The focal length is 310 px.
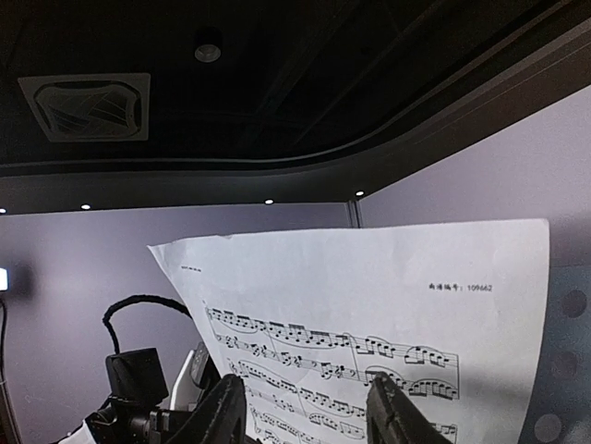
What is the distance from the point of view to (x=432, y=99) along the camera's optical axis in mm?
2210

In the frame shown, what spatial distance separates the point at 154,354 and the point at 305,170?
296.6cm

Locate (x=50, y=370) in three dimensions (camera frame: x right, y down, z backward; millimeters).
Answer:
(-571, 344, -500)

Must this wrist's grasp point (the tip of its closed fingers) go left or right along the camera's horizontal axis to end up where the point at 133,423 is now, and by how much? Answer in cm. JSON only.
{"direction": "left", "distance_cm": 19.1}

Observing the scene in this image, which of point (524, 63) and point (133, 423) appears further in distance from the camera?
point (524, 63)

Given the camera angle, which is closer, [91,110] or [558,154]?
[558,154]

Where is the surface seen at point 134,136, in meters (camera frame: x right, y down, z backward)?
(-1.325, -0.665, -2.210)

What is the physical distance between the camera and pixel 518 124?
460mm

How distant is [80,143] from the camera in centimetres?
203.7

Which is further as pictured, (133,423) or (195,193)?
(195,193)

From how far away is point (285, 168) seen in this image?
3.134m

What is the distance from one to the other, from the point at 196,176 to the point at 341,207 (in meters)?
2.315

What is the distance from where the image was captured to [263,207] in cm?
82.9

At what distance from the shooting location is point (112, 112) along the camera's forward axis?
1867 mm

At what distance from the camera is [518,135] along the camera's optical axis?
46.0 cm

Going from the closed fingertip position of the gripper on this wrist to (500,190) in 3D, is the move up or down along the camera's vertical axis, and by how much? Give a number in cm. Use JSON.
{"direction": "up", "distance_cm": 10.9}

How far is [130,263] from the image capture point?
0.649m

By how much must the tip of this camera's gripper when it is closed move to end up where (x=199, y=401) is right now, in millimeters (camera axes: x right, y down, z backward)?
(-97, 118, -161)

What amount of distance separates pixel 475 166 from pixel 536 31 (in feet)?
5.476

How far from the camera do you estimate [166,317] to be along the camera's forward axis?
65.8 centimetres

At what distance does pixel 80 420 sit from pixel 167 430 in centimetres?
57.3

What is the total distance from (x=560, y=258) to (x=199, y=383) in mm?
562

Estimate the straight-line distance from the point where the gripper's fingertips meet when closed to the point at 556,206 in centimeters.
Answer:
51.4

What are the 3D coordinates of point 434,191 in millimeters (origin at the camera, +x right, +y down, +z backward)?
(299, -64, -655)

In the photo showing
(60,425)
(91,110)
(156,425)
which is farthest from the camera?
(91,110)

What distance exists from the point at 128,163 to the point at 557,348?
10.054ft

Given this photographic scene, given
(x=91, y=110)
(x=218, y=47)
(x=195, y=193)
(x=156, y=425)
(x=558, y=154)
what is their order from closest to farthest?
(x=156, y=425) < (x=558, y=154) < (x=218, y=47) < (x=91, y=110) < (x=195, y=193)
